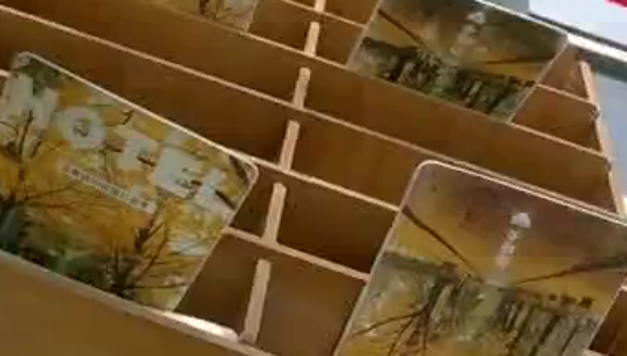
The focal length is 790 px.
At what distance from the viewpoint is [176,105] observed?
0.679ft

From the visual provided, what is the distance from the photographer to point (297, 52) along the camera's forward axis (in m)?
0.222

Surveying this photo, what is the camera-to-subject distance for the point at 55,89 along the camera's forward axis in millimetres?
136

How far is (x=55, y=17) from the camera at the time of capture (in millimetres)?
215

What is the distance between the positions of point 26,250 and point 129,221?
0.026m

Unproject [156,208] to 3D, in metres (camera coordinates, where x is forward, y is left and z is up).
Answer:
(0.150, 0.030, -0.006)

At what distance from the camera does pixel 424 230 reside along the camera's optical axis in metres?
0.173

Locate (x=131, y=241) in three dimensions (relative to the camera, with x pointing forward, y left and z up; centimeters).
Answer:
(15.5, 3.7, -1.3)

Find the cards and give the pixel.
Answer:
[105,175]

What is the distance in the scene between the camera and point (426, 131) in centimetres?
22.9

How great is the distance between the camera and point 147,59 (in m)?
0.202

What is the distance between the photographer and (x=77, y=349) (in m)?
0.156
